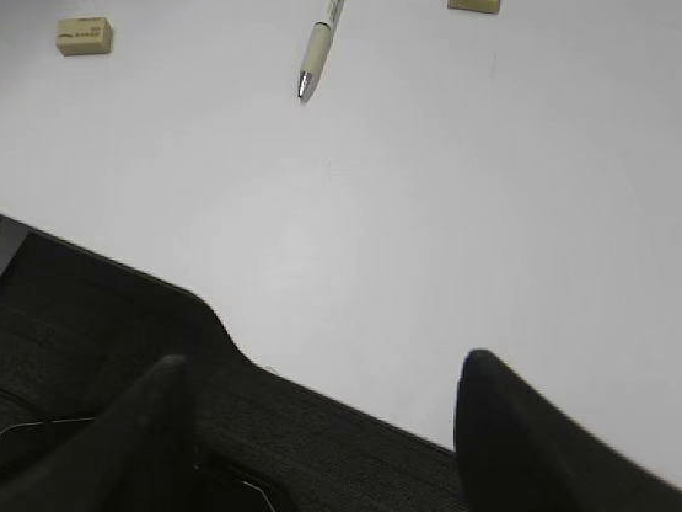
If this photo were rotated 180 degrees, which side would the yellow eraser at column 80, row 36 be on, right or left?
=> right
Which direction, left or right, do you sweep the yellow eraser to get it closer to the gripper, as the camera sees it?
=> right
